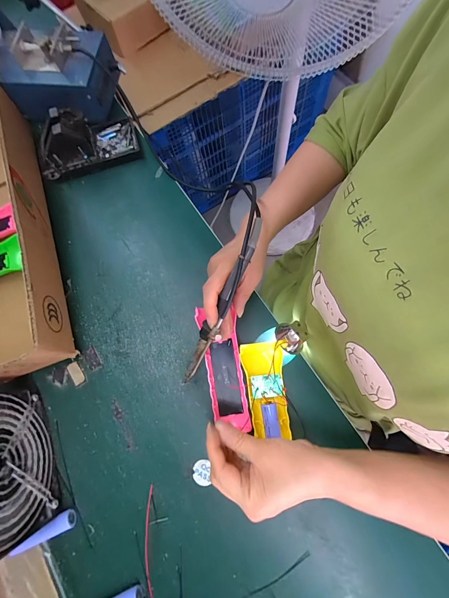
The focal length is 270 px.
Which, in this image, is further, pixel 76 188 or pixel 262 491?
pixel 76 188

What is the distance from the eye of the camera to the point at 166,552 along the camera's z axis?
0.298m

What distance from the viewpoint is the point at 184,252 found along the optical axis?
0.398 m

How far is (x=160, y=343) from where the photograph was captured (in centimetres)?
35.9

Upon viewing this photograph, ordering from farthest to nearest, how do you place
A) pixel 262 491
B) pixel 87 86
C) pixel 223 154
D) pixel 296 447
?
1. pixel 223 154
2. pixel 87 86
3. pixel 296 447
4. pixel 262 491

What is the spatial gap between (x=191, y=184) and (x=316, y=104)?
575 mm

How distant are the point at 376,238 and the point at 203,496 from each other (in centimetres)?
32.7

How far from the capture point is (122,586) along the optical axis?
0.945 ft

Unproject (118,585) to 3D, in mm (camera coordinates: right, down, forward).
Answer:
(-116, 312, 289)

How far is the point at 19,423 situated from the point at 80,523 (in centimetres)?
13.6

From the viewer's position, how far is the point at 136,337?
36.3 centimetres

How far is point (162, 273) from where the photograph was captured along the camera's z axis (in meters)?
0.385

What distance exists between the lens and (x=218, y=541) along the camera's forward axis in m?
0.299

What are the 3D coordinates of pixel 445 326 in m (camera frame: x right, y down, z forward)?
(0.140, 0.017, 0.168)

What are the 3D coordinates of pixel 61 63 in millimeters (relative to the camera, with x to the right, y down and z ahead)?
(-242, -349, 394)

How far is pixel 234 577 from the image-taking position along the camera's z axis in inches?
11.49

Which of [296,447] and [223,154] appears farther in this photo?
[223,154]

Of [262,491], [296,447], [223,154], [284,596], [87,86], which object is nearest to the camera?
[262,491]

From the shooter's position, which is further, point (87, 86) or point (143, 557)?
point (87, 86)

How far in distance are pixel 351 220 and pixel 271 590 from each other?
1.269 feet

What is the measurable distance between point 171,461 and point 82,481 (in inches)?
4.32

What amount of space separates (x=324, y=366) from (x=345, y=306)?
14.3 cm

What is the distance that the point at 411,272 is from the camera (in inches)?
7.18
